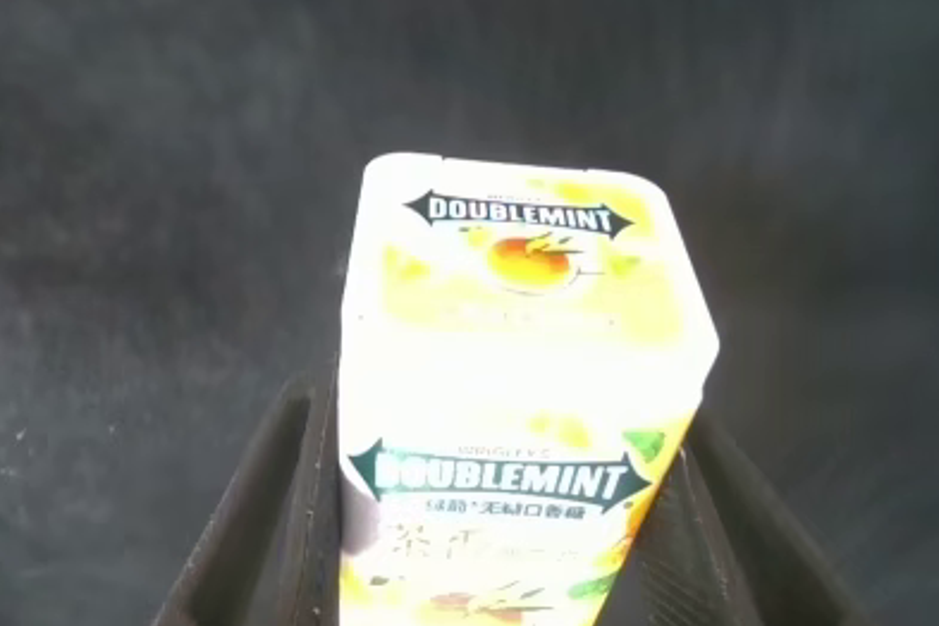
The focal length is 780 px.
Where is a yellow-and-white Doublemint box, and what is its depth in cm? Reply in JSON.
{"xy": [529, 342], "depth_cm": 8.4}
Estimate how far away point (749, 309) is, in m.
0.187
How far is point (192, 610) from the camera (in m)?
0.080
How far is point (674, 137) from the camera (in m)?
0.168
